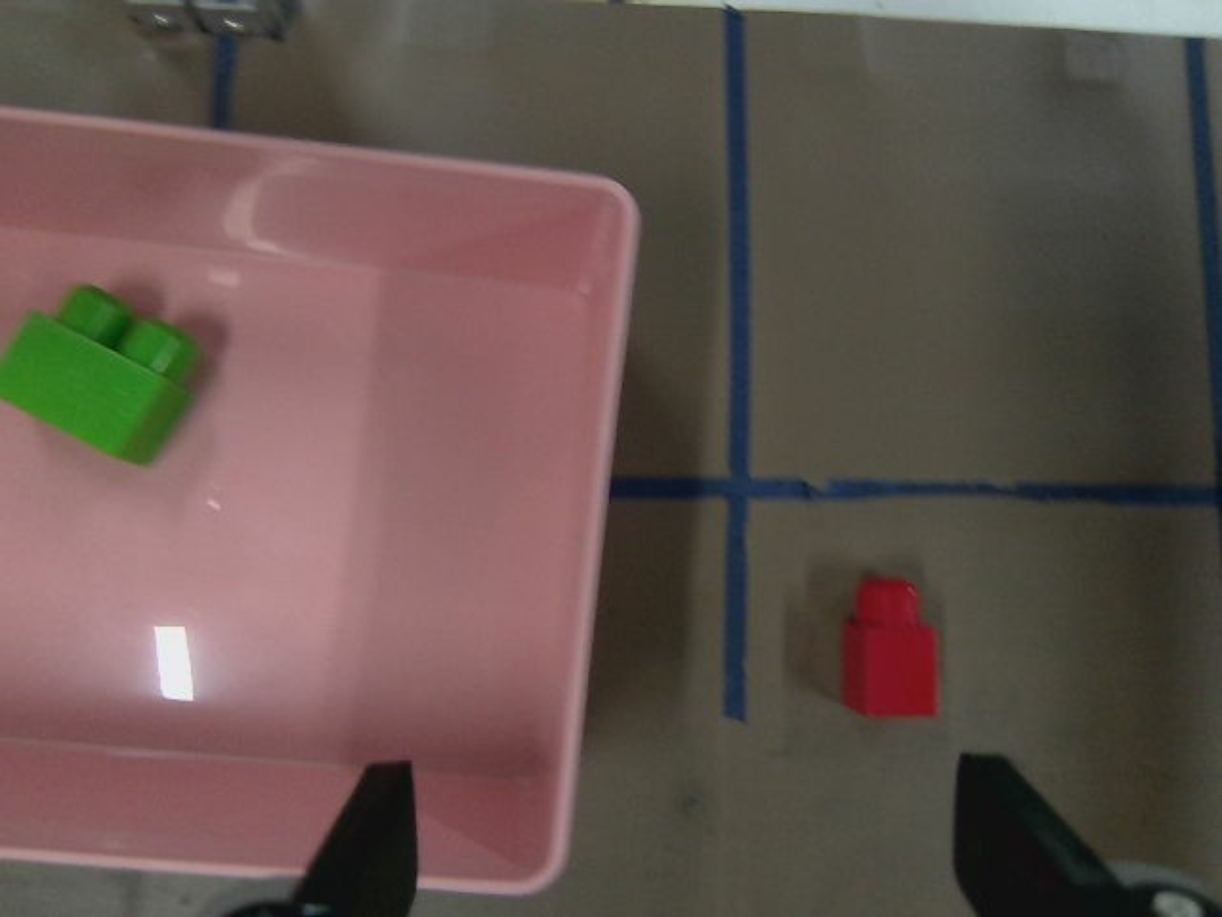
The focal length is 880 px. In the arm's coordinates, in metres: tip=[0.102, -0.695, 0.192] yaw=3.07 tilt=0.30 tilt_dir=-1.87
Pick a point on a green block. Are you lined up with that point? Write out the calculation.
Green block: at (96, 371)
Spot straight below the gripper: (615, 704)
Gap right in the picture: about -0.195 m
Gap up in the picture: about 0.125 m
Picture right, in the arm's axes = (cos(yaw), sin(yaw)) = (cos(3.07), sin(3.07)) = (-0.997, 0.072)
Picture up, in the arm's axes = (-sin(yaw), cos(yaw)) = (-0.072, -0.997)
Move = gap right * picture right + gap up * picture up = -0.195 * (-0.997, 0.072) + 0.125 * (-0.072, -0.997) = (0.185, -0.139) m
New position = tip + move = (0.102, -0.695) + (0.185, -0.139) = (0.287, -0.834) m
Distance to move = sqrt(0.185^2 + (-0.139)^2) = 0.231 m
Lined up (within 0.02 m)? 0.231 >= 0.02, so no
